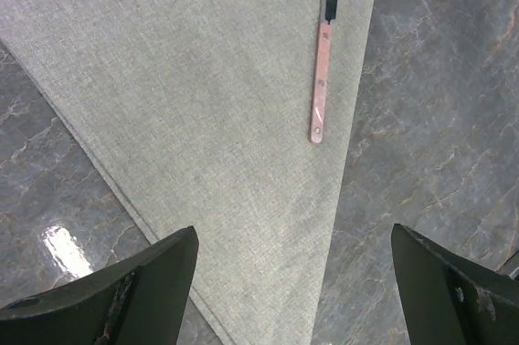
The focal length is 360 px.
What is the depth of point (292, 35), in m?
0.335
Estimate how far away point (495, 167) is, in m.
0.477
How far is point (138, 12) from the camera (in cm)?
27.7
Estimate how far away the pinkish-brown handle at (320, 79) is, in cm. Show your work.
True size ≈ 11.9 cm
Opposite edges: (315, 143), (325, 21)
Size in the image = √((325 − 315)² + (143 − 21)²) = 122 px
Distance = focal length × true size ÷ size in the image = 360 × 11.9 ÷ 122 = 35.1 cm
